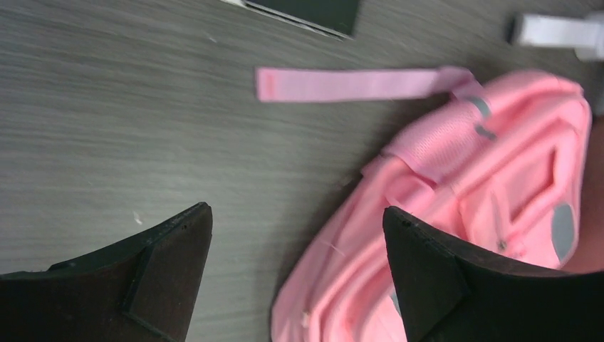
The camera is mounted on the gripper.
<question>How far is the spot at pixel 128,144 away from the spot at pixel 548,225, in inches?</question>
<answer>18.1 inches</answer>
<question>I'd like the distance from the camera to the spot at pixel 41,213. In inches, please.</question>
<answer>8.1 inches</answer>
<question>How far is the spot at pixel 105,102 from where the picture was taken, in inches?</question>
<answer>8.0 inches</answer>
